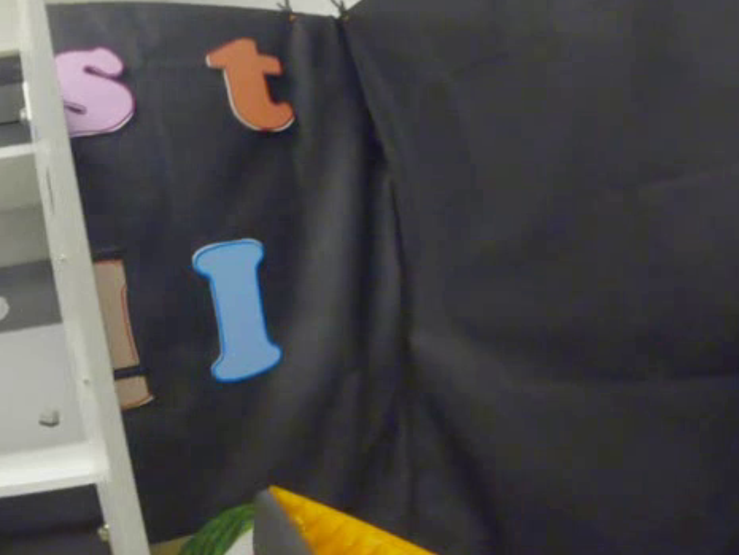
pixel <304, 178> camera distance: 1.23 m
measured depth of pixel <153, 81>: 1.00 m
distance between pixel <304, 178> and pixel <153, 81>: 0.44 m
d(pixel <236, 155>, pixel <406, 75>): 0.55 m
